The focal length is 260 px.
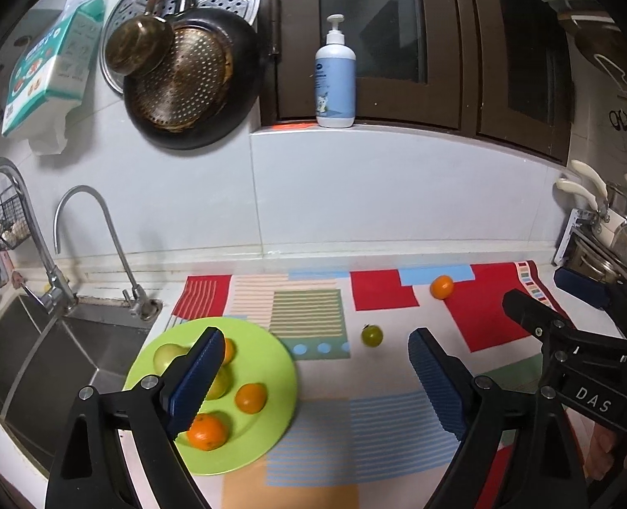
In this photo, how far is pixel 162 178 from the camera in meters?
0.36

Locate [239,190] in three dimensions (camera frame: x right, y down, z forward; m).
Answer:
(-0.116, -0.102, 0.382)

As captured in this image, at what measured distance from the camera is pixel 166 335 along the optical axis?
0.999 ft

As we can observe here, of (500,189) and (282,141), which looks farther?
(500,189)

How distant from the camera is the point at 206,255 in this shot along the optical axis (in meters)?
0.44

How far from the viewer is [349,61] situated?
11.31 inches

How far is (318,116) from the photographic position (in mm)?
348

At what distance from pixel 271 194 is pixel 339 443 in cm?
35.1

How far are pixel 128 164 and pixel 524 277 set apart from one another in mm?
809

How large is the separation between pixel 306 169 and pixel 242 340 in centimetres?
26.0

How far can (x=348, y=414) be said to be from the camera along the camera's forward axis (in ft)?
0.77

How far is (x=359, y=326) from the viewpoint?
1.149ft

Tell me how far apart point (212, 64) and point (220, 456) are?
0.44 meters

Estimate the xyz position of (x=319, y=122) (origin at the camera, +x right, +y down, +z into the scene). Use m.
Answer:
(0.009, -0.204, 0.355)

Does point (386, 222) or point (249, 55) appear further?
point (386, 222)

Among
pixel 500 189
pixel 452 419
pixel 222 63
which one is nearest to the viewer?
pixel 452 419

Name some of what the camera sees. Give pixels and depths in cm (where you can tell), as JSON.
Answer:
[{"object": "soap bottle", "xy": [335, 80], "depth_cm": 30.2}, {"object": "sink", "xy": [50, 352]}, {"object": "green plate", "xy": [278, 365], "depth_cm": 27.7}]

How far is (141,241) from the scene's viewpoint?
0.42m
